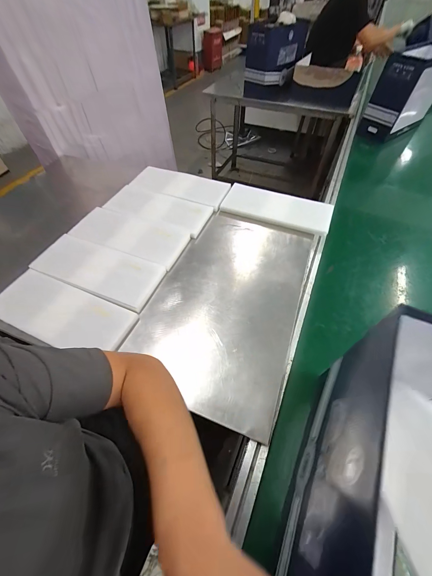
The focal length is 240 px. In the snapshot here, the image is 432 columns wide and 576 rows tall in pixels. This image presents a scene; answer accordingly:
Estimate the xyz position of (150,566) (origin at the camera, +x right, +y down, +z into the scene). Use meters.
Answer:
(-0.108, 0.464, 0.398)

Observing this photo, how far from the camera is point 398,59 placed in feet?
3.33

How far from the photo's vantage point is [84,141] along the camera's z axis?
1202 millimetres

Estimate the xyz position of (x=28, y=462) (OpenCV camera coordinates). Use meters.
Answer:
(-0.170, 0.158, 0.217)

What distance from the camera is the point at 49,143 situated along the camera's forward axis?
1.15 metres

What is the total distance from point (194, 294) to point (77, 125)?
3.630 ft

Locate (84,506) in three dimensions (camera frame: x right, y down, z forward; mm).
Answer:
(-158, 264, 289)

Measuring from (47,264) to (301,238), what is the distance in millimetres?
821

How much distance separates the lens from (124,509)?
15.75 inches

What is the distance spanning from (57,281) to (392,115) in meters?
1.60

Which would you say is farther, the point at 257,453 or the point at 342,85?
the point at 342,85

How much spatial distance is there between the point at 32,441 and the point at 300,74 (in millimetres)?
2023

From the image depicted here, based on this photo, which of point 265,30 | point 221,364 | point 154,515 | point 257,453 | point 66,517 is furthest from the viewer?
point 265,30

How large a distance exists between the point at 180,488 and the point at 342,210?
1.00m

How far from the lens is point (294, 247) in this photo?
31.20 inches

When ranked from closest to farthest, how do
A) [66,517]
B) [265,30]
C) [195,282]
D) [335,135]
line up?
[66,517] < [195,282] < [265,30] < [335,135]

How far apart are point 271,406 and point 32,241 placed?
105.8cm

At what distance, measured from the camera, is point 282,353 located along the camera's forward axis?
1.902ft

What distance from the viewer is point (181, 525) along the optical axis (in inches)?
7.84

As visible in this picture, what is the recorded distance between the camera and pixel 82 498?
287mm

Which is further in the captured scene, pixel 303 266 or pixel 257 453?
pixel 303 266

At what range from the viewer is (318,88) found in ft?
4.91

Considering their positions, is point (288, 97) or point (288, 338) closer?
point (288, 338)
